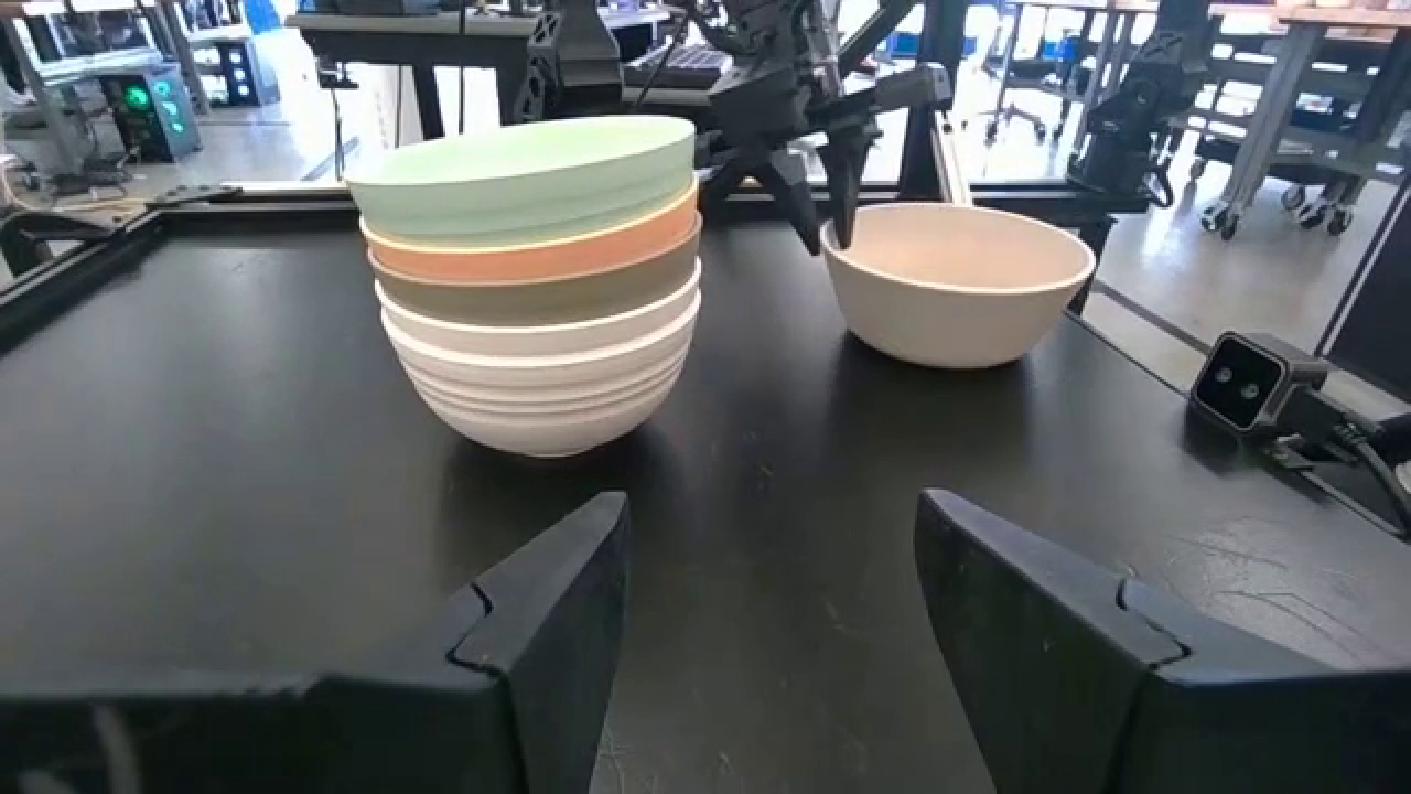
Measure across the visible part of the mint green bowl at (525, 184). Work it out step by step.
Physical span ~ 13.4 cm
Edges: (359, 208), (691, 160)
Span in the image = sqrt((691 - 359)**2 + (208 - 160)**2) = 335 px
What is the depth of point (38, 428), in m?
0.376
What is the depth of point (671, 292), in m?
0.325
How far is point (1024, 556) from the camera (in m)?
0.080
